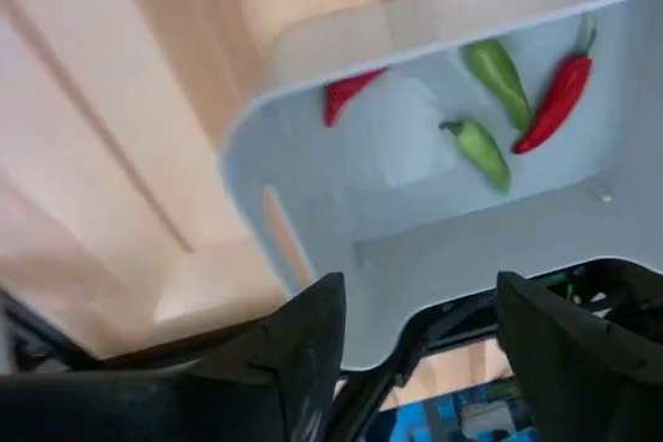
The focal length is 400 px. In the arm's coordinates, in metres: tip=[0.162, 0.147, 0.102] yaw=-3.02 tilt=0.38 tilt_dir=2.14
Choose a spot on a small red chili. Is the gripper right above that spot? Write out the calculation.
Small red chili: at (569, 85)
Where the gripper would land: (369, 120)
Offset right in the picture ≈ 0.093 m
Offset up in the picture ≈ 0.015 m
Picture right, in the arm's axes = (cos(yaw), sin(yaw)) = (cos(-3.02), sin(-3.02)) = (-0.993, -0.121)
Picture up, in the arm's axes = (-sin(yaw), cos(yaw)) = (0.121, -0.993)
Move = offset right × picture right + offset up × picture up = 0.093 × (-0.993, -0.121) + 0.015 × (0.121, -0.993) = (-0.091, -0.026) m
New position = tip + move = (0.162, 0.147) + (-0.091, -0.026) = (0.071, 0.121) m
Distance to move = √((-0.091)² + (-0.026)²) = 0.095 m
Lined up (within 0.02 m)? 0.095 ≥ 0.02, so no
